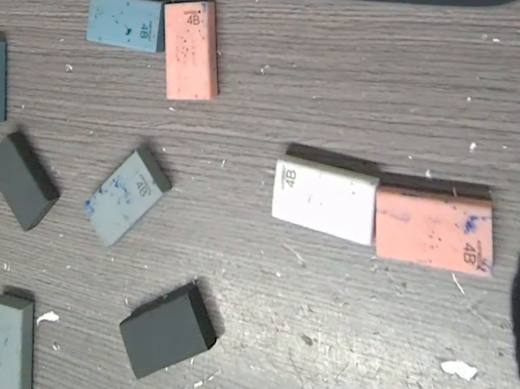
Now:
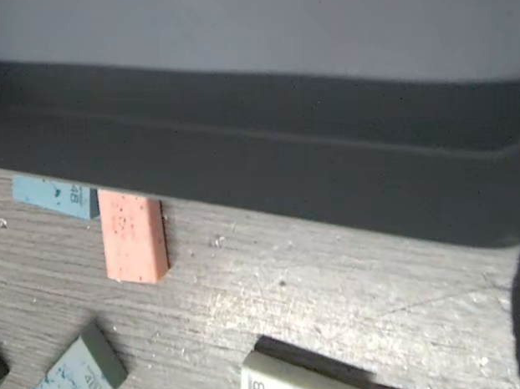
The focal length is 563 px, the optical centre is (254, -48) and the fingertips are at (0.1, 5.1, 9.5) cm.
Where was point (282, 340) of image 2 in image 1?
[310, 145]
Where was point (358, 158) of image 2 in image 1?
out of view
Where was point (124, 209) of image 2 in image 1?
[187, 40]
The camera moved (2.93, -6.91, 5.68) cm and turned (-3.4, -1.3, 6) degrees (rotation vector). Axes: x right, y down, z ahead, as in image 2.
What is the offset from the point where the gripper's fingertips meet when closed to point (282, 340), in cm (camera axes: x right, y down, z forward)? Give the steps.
Same point in image 1: (310, 145)
Lens distortion: small
Without the rotation = (310, 145) rotated by (3.4, 1.3, -6) degrees = (340, 102)
Shift in y = 102 - 340 = -238 px
Pixels from centre = 102 - (-48) = 150 px
Depth = (focal length · move down - pixels from centre · move ahead) / shift = (563 · (-6.91) - 150 · 5.68) / (-238) = (-3890.33 - 852) / (-238) = -4742.33 / (-238) = 19.9 cm
Right of the camera ≈ 1.0 cm
Down from the camera ≈ 12.8 cm
From the fingertips = (right, down, depth) - fingertips = (1.0, 12.8, 19.9) - (0.1, 5.1, 9.5) = (0.9, 7.7, 10.4) cm
Is that point where the fingertips would close? no
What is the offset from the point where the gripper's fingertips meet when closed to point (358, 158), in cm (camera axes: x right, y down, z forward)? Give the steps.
Same point in image 1: out of view, so can't triangulate
Depth by eye ≈ 18.4 cm
Right of the camera ≈ 3.4 cm
Down from the camera ≈ 6.3 cm
From the fingertips = (right, down, depth) - fingertips = (3.4, 6.3, 18.4) - (0.1, 5.1, 9.5) = (3.3, 1.2, 8.9) cm
Is that point where the fingertips would close? no
